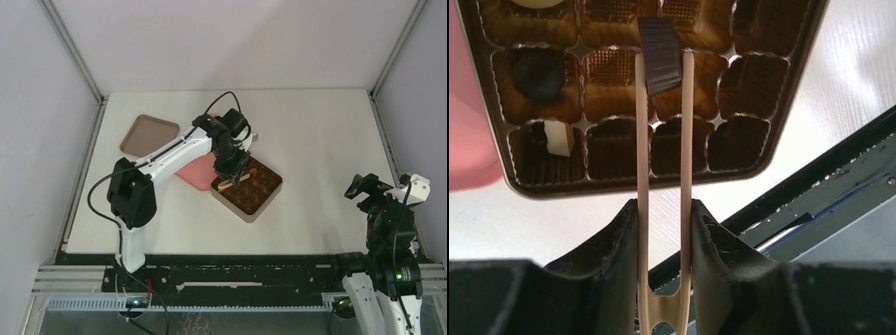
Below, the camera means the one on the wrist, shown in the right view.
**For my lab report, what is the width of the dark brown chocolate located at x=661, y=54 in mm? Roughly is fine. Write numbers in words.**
Fifteen millimetres

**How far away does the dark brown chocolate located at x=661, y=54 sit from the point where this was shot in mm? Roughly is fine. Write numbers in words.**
One hundred fifteen millimetres

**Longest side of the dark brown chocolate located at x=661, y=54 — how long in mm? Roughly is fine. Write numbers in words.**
Twenty-eight millimetres

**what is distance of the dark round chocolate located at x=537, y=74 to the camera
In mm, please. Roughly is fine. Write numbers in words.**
One hundred seventy-six millimetres

